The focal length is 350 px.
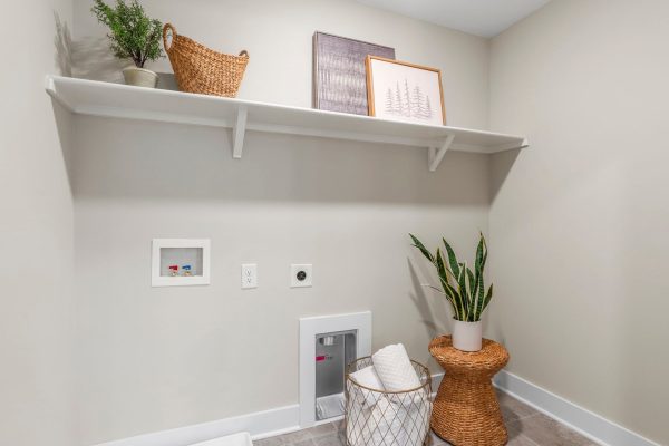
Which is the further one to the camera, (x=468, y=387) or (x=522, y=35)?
(x=522, y=35)

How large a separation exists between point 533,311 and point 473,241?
476 millimetres

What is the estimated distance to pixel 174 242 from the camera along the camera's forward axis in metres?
1.44

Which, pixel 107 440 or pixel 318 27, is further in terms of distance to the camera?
pixel 318 27

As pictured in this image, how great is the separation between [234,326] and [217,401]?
33 cm

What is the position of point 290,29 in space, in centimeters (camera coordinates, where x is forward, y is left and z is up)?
(162, 20, 89)

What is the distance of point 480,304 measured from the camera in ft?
5.29

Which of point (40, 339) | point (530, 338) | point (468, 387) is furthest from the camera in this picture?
point (530, 338)

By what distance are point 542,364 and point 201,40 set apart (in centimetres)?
222

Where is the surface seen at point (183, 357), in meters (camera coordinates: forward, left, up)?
(1.47, 0.63, -0.56)

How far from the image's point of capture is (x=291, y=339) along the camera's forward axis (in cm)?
163

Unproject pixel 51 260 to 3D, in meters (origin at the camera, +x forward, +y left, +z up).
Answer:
(1.14, 0.92, -0.12)

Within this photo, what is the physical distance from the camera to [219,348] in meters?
1.51

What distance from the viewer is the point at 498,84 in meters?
2.04

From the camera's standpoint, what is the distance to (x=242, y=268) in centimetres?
154

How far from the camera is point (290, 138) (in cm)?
162

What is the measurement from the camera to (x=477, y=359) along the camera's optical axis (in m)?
1.48

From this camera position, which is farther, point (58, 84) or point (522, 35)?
point (522, 35)

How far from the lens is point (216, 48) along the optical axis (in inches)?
59.0

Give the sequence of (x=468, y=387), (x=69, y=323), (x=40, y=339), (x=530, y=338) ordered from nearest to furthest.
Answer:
(x=40, y=339)
(x=69, y=323)
(x=468, y=387)
(x=530, y=338)

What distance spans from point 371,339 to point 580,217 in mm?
1138

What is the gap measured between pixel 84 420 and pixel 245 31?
1.71 metres

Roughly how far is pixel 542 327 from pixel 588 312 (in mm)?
256
